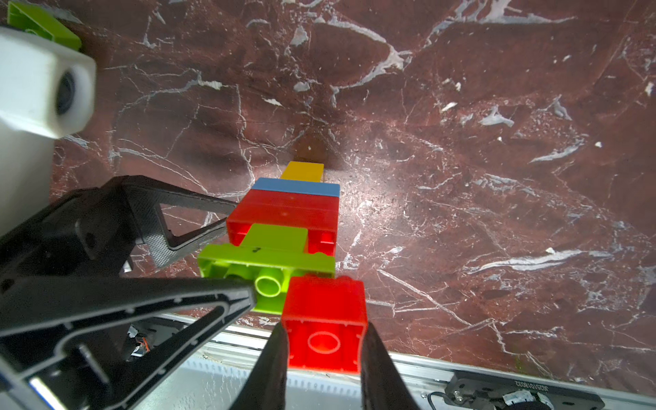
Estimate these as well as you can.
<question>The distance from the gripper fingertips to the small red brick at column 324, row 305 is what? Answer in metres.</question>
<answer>0.014 metres.</answer>
